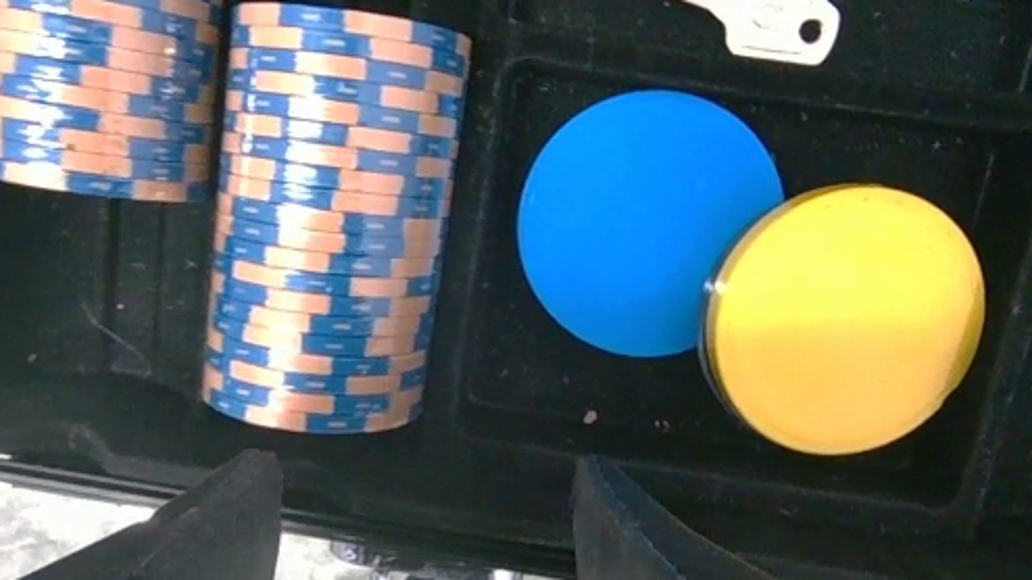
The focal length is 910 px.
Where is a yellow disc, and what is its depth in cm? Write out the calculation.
Position in the image: (847, 299)
Endpoints: (744, 419), (948, 216)
Apparent span = sqrt((948 - 744)**2 + (419 - 216)**2) = 288 px
Actual span ~ 5.0 cm
Distance from the camera = focal length * actual span / apparent span = 910 * 5.0 / 288 = 15.8 cm
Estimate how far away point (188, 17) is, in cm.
14.6
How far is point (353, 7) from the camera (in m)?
0.17
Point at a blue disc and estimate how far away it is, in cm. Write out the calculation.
Position in the image: (651, 184)
Endpoints: (569, 330), (706, 101)
Apparent span = sqrt((706 - 569)**2 + (330 - 101)**2) = 267 px
Actual span ~ 4.9 cm
Distance from the camera = focal length * actual span / apparent span = 910 * 4.9 / 267 = 16.7 cm
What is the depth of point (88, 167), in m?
0.14
